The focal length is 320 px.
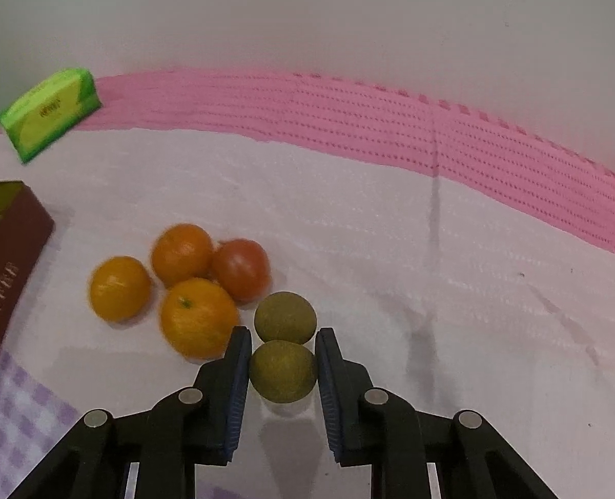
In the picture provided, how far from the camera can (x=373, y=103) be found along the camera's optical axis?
1.011 feet

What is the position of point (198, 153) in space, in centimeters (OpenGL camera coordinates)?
(-9.3, 8.4, -25.4)

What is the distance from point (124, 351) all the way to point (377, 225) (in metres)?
0.18

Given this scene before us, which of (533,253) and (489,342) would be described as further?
(533,253)

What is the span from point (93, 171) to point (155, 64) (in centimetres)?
23.1

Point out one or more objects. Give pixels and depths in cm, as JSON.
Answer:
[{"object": "tabletop", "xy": [434, 266], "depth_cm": 19.3}, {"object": "small olive-brown fruit", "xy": [283, 371], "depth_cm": 10.2}, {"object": "green box", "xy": [49, 113], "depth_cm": 25.9}, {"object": "redder round fruit", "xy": [242, 269], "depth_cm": 16.0}, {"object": "pink mat", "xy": [383, 123], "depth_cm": 29.0}]

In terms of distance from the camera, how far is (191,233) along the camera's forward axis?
168 millimetres

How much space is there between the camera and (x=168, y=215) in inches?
8.36

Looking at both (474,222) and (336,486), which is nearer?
(336,486)

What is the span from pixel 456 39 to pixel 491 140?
11.9cm

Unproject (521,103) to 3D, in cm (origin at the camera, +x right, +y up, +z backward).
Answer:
(26.2, 17.4, -28.7)

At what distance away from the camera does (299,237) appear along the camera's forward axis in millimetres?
205

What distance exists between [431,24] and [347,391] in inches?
13.95

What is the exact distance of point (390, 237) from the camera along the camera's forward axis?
20.6 centimetres

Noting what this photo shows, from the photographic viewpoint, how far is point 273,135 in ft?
0.88

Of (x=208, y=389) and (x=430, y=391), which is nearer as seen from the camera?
(x=208, y=389)

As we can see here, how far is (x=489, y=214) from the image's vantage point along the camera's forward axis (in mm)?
224

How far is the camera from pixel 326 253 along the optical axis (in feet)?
0.65
